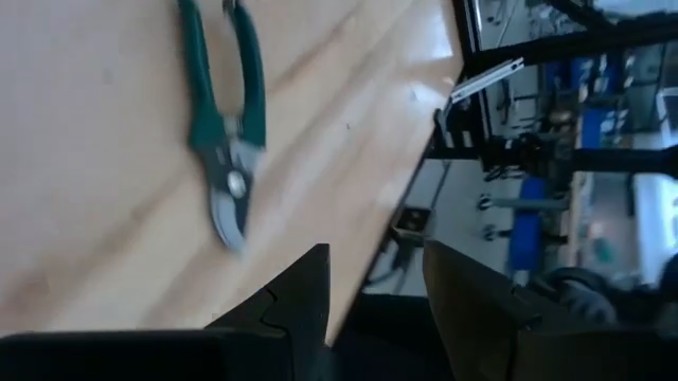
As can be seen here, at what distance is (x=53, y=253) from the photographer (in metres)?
0.160

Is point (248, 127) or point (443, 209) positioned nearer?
point (248, 127)

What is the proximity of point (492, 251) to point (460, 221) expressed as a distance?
2.167ft

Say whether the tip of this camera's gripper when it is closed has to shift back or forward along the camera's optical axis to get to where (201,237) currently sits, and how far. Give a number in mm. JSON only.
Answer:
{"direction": "forward", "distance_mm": 114}

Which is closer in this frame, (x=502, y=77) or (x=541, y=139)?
(x=502, y=77)

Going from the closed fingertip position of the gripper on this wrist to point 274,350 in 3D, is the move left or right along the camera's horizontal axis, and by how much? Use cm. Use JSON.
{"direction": "left", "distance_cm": 2.0}

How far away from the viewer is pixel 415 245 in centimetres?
41.3

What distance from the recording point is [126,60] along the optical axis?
18.2 cm

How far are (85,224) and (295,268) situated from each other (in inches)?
5.67

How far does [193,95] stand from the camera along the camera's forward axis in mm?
214

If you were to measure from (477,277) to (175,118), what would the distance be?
0.194m

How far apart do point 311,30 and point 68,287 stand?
0.849ft

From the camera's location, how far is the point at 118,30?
178 mm

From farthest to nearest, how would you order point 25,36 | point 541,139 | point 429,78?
1. point 541,139
2. point 429,78
3. point 25,36

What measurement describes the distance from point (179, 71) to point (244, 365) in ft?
0.687

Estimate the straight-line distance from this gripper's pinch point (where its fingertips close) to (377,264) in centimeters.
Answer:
31.6

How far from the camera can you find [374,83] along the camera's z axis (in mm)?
396

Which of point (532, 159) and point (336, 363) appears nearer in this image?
point (336, 363)

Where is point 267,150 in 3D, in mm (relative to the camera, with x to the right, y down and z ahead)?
(-58, -33, 266)

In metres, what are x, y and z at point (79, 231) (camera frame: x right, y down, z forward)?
(-0.130, 0.019, 0.168)

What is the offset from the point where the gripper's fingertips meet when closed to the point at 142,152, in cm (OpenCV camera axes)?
(-12.2, -4.2, 8.2)

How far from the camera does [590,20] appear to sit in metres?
0.544

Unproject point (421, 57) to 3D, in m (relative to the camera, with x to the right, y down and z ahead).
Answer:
(0.117, -0.201, 0.503)

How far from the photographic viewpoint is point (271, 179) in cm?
27.2

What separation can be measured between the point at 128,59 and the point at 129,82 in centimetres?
1.2

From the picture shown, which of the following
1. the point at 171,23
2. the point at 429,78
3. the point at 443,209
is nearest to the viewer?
the point at 171,23

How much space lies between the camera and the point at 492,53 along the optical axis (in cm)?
64.8
